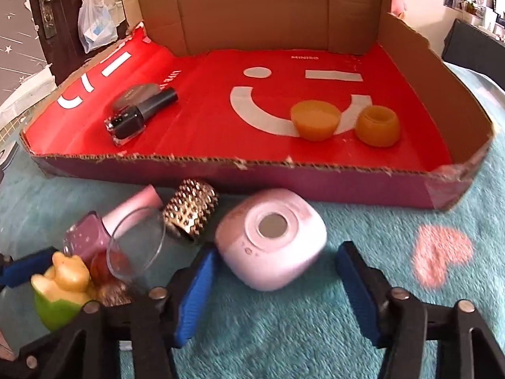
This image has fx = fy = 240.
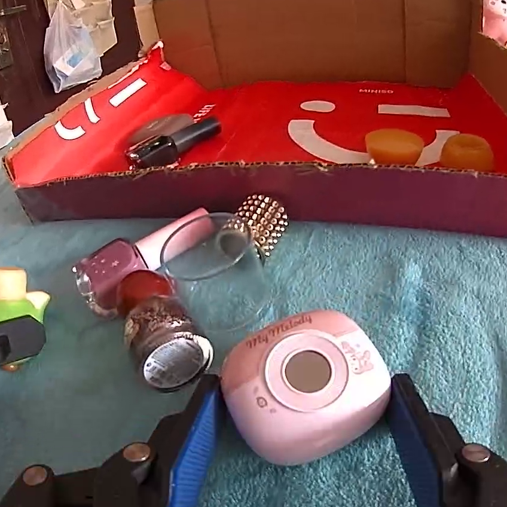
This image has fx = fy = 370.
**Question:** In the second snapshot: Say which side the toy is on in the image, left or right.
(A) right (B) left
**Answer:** (B) left

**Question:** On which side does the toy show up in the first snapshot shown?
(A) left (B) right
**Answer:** (B) right

